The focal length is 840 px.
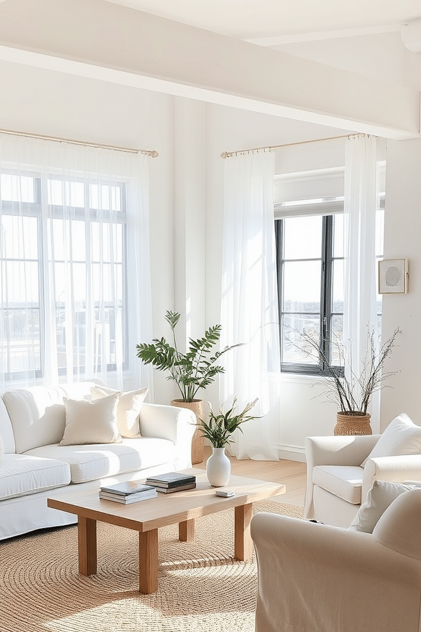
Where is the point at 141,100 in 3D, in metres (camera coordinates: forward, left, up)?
(7.54, 0.61, 1.89)

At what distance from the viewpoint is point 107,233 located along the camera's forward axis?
23.6 feet

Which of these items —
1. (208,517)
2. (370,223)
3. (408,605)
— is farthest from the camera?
(370,223)

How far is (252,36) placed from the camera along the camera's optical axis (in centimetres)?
659

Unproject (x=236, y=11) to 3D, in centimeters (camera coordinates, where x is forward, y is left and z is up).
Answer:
(579, -17, 204)

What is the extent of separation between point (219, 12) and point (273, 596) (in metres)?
4.10

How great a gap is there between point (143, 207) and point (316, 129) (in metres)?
1.61

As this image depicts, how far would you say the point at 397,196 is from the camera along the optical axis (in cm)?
639

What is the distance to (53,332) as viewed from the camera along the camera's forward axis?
22.0 feet

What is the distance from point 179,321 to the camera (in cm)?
776

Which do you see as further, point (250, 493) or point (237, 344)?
point (237, 344)

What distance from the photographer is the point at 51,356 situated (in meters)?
6.71

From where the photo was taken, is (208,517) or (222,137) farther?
(222,137)

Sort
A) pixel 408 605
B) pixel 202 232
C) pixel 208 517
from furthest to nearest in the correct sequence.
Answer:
1. pixel 202 232
2. pixel 208 517
3. pixel 408 605

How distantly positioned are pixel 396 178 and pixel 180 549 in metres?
3.26

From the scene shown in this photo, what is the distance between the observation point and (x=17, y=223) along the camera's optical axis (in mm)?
6521

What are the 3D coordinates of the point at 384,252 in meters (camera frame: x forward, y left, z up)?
(6.46, -1.31, 0.47)

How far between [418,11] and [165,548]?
398 centimetres

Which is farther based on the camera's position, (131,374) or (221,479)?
(131,374)

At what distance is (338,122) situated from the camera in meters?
5.69

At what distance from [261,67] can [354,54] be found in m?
1.89

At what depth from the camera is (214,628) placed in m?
3.66

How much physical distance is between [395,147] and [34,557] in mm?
3916
